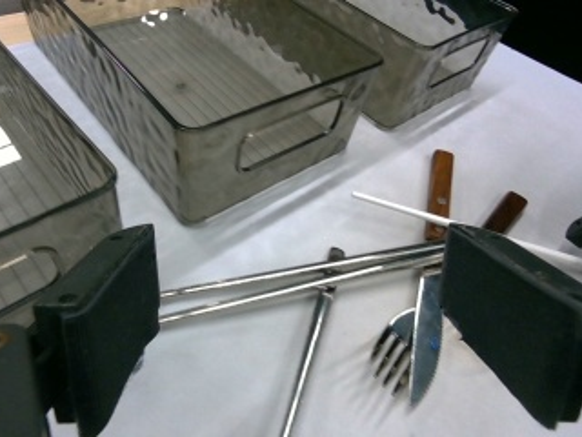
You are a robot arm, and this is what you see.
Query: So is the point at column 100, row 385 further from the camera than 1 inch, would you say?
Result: yep
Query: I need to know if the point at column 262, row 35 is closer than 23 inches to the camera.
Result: yep
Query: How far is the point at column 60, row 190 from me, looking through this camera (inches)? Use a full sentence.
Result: The point at column 60, row 190 has a depth from the camera of 9.2 inches.
